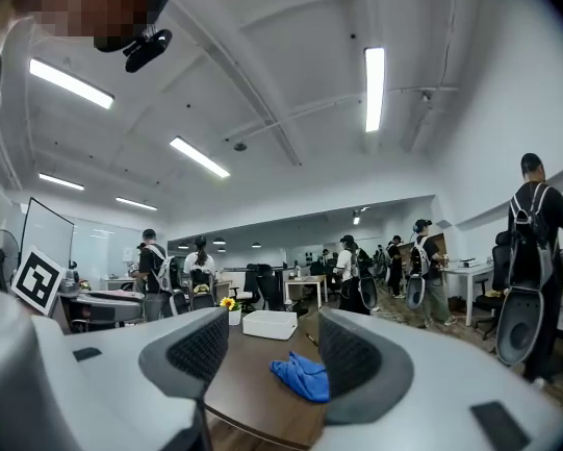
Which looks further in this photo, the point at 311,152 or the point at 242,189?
the point at 242,189

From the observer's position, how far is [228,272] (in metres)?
3.677

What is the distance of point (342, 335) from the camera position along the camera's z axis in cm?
7.8

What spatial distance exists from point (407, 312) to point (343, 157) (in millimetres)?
3262

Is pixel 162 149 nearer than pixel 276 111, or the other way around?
pixel 276 111

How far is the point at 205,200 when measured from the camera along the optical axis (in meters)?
4.389

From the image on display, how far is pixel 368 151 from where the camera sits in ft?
9.604

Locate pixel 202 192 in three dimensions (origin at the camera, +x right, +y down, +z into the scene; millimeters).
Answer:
(-2423, -1045, 4464)

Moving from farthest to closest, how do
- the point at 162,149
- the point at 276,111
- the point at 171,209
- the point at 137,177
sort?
the point at 171,209 > the point at 137,177 > the point at 162,149 > the point at 276,111

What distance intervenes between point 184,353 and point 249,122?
3099 mm

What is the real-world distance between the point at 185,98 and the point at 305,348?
319.0 cm

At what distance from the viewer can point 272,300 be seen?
1903 millimetres

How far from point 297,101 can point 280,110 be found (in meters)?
0.298

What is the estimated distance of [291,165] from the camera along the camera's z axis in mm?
3538

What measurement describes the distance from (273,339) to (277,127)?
2.851 m

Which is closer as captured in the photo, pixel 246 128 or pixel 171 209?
pixel 246 128

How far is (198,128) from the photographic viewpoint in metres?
2.426

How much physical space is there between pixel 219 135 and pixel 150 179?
268.4 centimetres

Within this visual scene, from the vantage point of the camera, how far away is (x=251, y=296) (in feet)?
9.441

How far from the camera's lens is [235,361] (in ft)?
1.500

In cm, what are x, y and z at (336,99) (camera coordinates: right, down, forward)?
(85.6, -191.7, 199.3)

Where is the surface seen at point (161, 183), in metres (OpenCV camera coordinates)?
(-3.502, -1.268, 3.857)

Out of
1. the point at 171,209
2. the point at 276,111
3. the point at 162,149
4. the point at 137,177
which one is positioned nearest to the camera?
the point at 276,111
